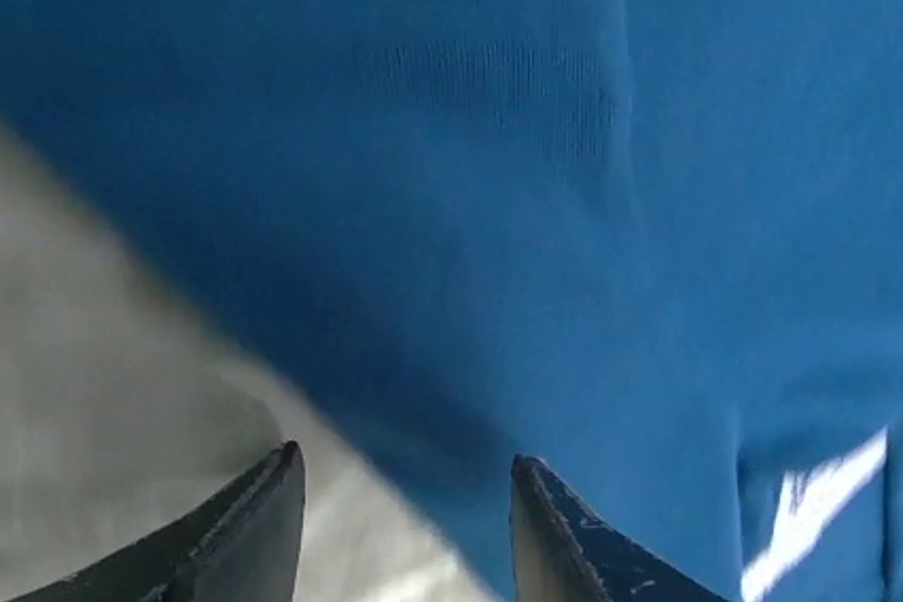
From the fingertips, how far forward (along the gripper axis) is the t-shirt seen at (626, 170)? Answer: 5.2 centimetres
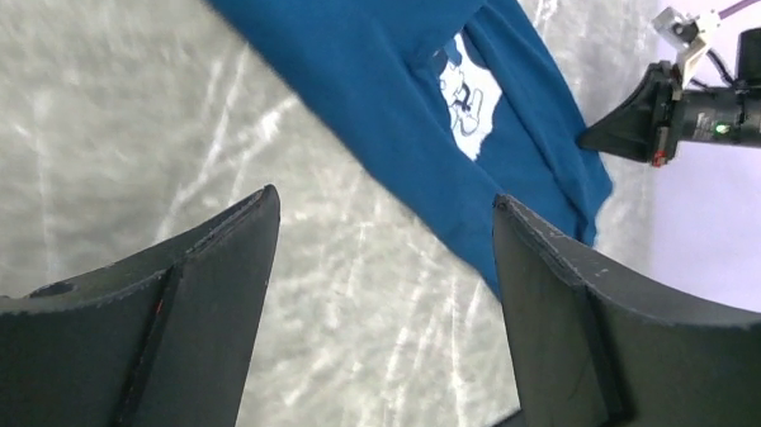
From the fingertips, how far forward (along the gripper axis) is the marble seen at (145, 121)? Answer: 8.0 centimetres
